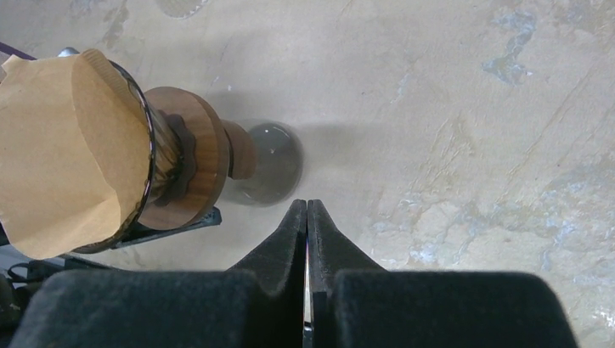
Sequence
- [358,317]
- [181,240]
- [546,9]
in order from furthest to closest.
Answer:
[181,240] > [546,9] > [358,317]

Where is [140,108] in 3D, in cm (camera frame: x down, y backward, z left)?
(-3.4, -18.8, 8.5)

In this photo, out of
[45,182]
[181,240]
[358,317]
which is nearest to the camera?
[358,317]

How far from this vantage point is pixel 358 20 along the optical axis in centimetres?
34.6

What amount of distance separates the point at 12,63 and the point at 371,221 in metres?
0.278

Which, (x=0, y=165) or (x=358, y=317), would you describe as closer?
(x=358, y=317)

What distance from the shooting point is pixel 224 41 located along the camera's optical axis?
0.410m

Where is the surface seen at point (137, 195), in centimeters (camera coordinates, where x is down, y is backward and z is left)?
(1.1, -18.2, 8.4)

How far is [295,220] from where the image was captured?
117 millimetres

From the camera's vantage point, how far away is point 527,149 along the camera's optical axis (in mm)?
288

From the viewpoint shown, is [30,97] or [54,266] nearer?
[30,97]

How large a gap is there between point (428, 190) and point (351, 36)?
6.37 inches

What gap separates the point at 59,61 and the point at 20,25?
21.30 inches

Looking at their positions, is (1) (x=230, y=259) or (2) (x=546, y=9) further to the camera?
(1) (x=230, y=259)

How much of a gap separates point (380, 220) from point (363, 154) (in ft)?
0.206

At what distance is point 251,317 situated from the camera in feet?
0.123

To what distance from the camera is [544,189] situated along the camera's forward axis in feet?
0.926

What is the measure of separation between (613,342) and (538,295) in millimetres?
326

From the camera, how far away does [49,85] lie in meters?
0.178

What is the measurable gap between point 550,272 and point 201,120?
0.281 meters

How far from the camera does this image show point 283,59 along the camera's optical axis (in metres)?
0.379

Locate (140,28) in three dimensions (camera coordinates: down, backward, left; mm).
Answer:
(-185, -464, 212)

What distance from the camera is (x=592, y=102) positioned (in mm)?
270
